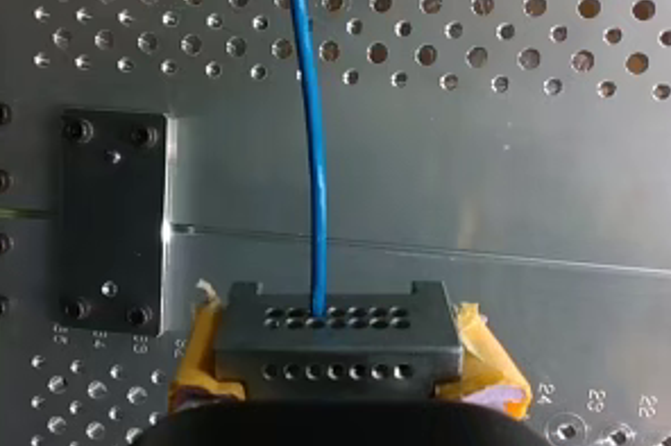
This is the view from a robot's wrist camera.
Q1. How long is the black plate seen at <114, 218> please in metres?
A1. That's around 0.098 m.

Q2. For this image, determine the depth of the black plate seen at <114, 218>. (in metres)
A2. The black plate seen at <114, 218> sits about 0.305 m away.

